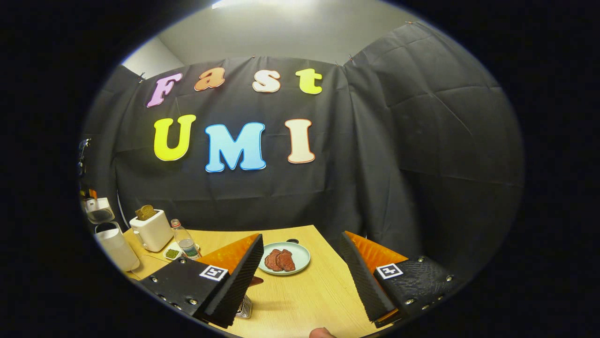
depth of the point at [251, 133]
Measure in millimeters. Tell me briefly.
786 mm or so.
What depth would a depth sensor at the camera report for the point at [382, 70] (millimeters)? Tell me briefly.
Estimated at 615 mm.
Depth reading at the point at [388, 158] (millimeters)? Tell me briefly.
675 mm.
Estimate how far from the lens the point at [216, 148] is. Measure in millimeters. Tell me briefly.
Roughly 737 mm.
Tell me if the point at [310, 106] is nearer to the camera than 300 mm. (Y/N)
N
